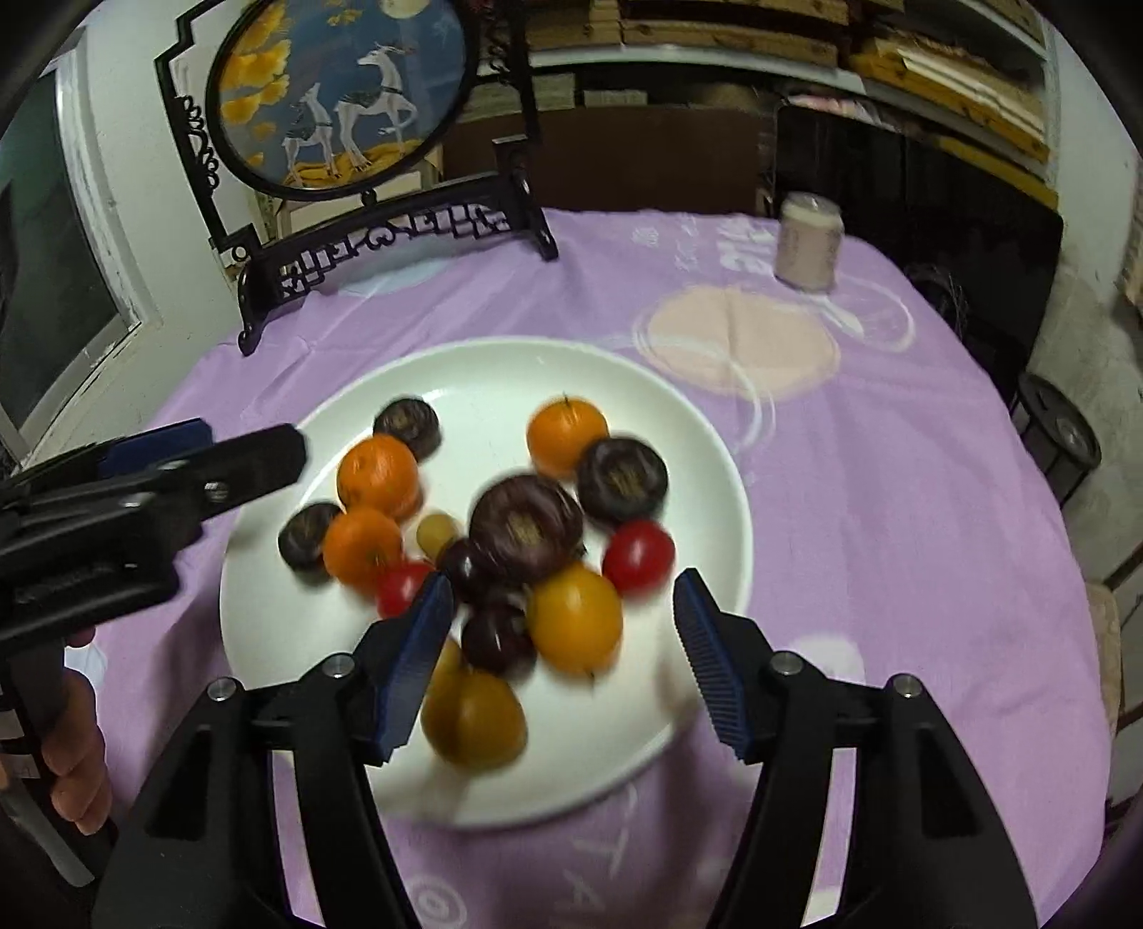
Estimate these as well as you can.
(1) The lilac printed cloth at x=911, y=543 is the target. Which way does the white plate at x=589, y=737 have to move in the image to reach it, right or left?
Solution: right
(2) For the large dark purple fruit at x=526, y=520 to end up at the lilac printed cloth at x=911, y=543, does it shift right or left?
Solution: right
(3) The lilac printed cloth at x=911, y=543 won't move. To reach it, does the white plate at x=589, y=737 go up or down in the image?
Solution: up
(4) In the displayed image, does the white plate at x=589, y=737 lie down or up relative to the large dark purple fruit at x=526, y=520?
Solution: down
